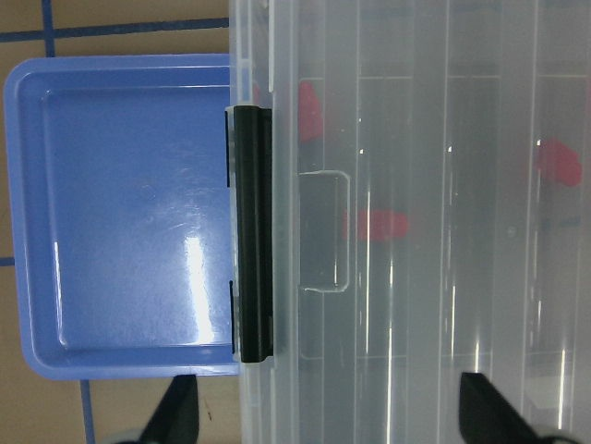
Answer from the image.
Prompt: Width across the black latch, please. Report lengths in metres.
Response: 0.024 metres

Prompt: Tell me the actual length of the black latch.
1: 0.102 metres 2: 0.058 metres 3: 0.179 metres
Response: 3

